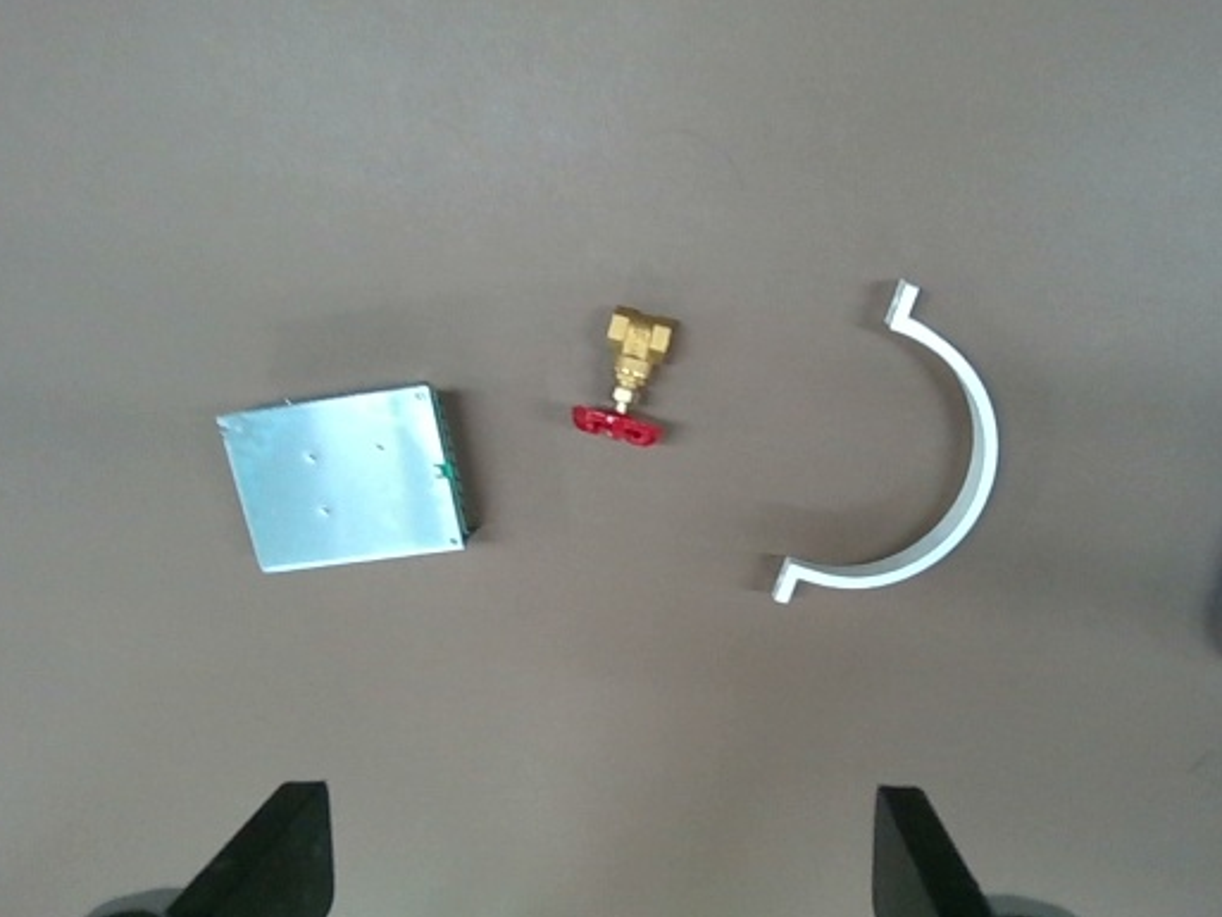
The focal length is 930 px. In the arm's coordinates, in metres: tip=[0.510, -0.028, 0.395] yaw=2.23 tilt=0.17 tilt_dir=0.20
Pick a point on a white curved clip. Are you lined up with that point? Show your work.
White curved clip: at (951, 529)
Going straight down, the gripper lands at: (692, 430)
Offset right in the picture ≈ 0.152 m
Offset up in the picture ≈ -0.057 m
Picture right, in the arm's axes = (cos(yaw), sin(yaw)) = (cos(2.23), sin(2.23)) = (-0.612, 0.790)
Picture up, in the arm's axes = (-sin(yaw), cos(yaw)) = (-0.790, -0.612)
Move = offset right × picture right + offset up × picture up = 0.152 × (-0.612, 0.790) + (-0.057) × (-0.790, -0.612) = (-0.048, 0.155) m
Target = tip + move = (0.510, -0.028) + (-0.048, 0.155) = (0.462, 0.127) m
Distance to move = √((-0.048)² + 0.155²) = 0.162 m
Lined up (within 0.02 m)? 0.162 ≥ 0.02, so no
